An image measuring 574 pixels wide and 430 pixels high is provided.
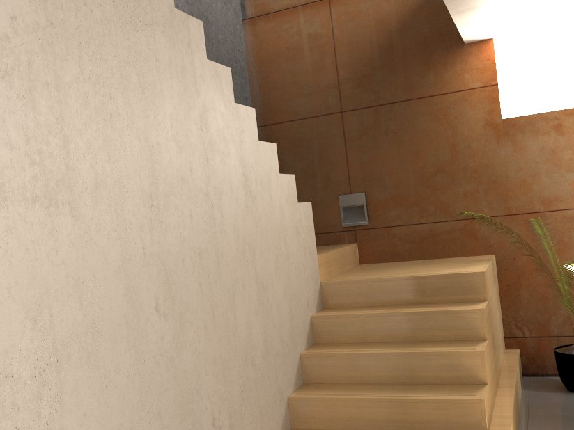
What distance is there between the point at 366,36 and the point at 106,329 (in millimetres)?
3619

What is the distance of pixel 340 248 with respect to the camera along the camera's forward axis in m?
4.64

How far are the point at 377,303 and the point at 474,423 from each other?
109 centimetres

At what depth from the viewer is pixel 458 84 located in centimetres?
472

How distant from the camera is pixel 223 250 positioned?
2927 millimetres

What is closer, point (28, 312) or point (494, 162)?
point (28, 312)

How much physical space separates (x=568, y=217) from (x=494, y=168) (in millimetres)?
623

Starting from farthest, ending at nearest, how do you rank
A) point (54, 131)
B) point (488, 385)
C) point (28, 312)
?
point (488, 385)
point (54, 131)
point (28, 312)

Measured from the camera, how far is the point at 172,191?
8.41ft

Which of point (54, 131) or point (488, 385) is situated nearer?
point (54, 131)

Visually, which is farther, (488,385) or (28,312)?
(488,385)

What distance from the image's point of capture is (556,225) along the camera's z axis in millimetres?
4501

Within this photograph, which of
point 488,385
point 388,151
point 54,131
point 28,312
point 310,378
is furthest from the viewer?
point 388,151

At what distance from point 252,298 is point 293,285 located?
1.90 ft

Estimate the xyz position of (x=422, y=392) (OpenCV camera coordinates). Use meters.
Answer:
(0.71, 0.94, 3.25)

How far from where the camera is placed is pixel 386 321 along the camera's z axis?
146 inches

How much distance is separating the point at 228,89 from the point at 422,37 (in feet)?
7.37

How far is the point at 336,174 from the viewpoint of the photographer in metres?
5.10

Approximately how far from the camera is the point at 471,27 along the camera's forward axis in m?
4.25

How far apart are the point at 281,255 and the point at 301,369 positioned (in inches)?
27.6

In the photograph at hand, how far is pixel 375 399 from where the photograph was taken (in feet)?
10.7

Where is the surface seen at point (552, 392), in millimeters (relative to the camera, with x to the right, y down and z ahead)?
(1800, 1205, 4214)

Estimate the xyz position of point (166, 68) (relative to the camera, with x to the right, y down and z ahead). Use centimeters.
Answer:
(-51, -62, 262)
